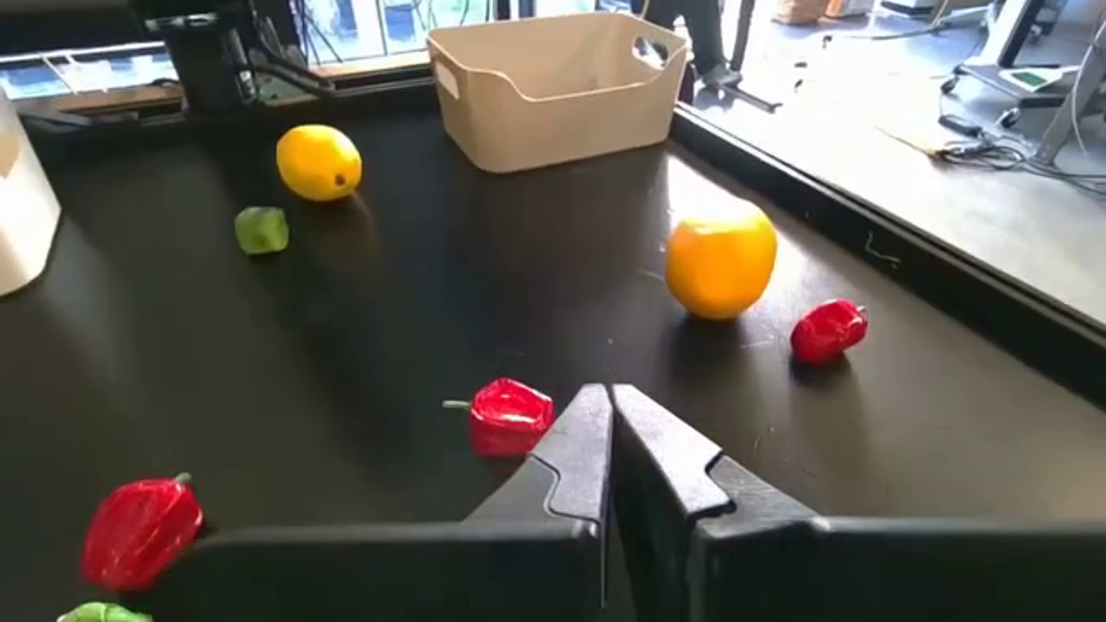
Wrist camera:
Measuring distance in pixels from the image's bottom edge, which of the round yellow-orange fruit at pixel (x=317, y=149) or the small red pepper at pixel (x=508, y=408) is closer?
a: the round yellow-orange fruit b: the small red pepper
b
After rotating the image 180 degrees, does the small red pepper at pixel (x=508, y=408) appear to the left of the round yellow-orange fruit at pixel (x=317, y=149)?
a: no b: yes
b
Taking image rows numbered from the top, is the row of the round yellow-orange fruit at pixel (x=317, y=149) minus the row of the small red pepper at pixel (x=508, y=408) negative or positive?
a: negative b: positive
a
